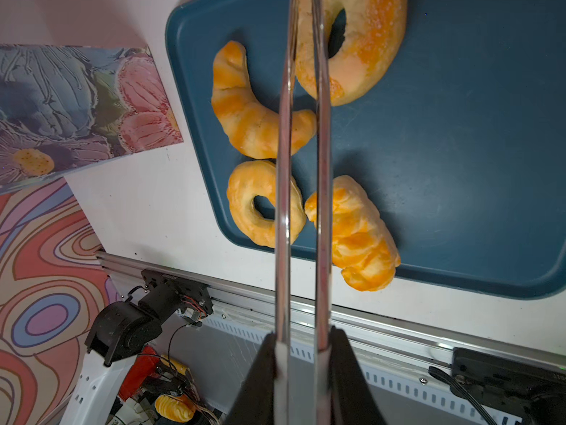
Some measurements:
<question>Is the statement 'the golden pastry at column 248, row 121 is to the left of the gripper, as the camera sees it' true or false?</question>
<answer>true</answer>
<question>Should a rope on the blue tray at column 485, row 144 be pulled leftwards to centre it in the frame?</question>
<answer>yes</answer>
